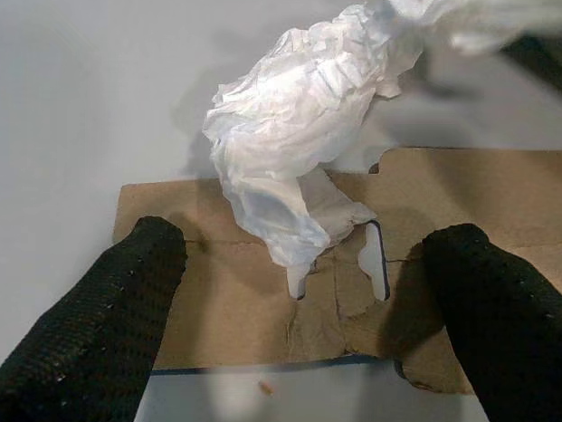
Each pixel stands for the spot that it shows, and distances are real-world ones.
Q: How long would a straight line from pixel (326,80) to pixel (133,377) be?
A: I'd say 8.3 centimeters.
Q: Is pixel (120,344) less than 3 centimeters from the camera?
A: No
Q: Depth difference? pixel (326,80) vs. pixel (133,377).
A: Estimated 2.9 centimeters.
